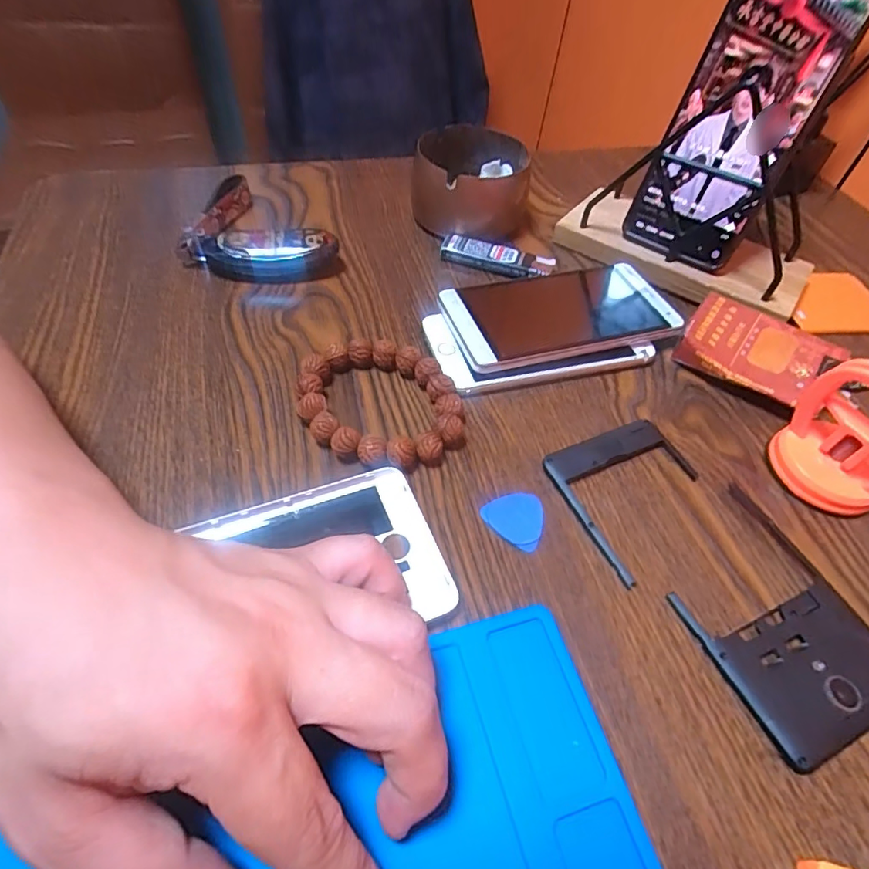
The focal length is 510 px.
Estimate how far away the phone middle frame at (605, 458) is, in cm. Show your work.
Edge pixels: (542, 459), (634, 586)
Real size ≈ 7.8 cm
Size in pixels = √((634 − 542)² + (586 − 459)²) = 157 px
Distance = focal length × real size ÷ size in pixels = 510 × 7.8 ÷ 157 = 25.3 cm
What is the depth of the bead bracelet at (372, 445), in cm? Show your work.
Edge pixels: (297, 407), (463, 407)
Real size ≈ 8.9 cm
Size in pixels = 463 − 297 = 166 px
Distance = focal length × real size ÷ size in pixels = 510 × 8.9 ÷ 166 = 27.3 cm
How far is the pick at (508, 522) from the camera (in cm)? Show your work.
Edge pixels: (480, 516), (544, 516)
Real size ≈ 3.1 cm
Size in pixels = 544 − 480 = 64 px
Distance = focal length × real size ÷ size in pixels = 510 × 3.1 ÷ 64 = 24.7 cm
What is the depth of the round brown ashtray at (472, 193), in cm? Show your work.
Edge pixels: (411, 182), (529, 182)
Real size ≈ 8.7 cm
Size in pixels = 529 − 411 = 118 px
Distance = focal length × real size ÷ size in pixels = 510 × 8.7 ÷ 118 = 37.6 cm
